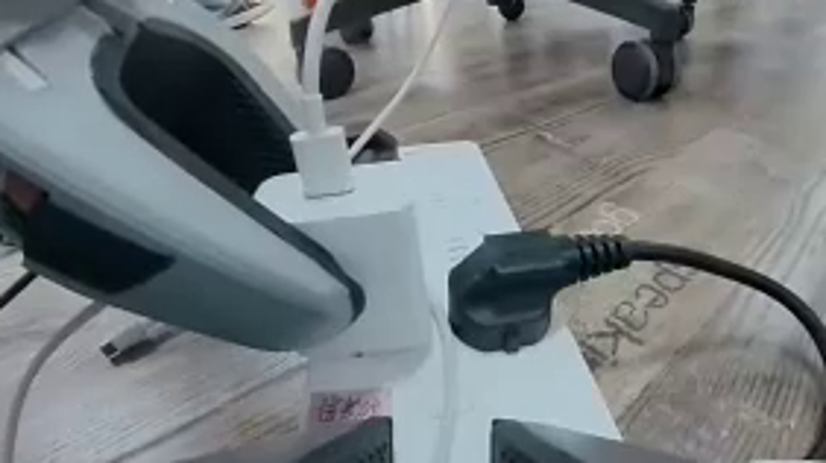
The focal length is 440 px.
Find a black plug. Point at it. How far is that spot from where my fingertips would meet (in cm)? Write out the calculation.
Where the fingertips would meet: pixel (417, 415), depth: about 10.7 cm
Black plug: pixel (505, 288), depth: about 12.8 cm
Forward = object depth - fingertip depth = 12.8 - 10.7 = 2.1 cm
Right of the fingertips: about 2.5 cm
Down from the fingertips: about -2.9 cm
Total distance = sqrt(forward^2 + right^2 + down^2) = sqrt(2.1^2 + 2.5^2 + (-2.9)^2) = 4.4 cm
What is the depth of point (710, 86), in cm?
45.7
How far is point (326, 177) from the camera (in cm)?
11.0
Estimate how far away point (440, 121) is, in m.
0.409
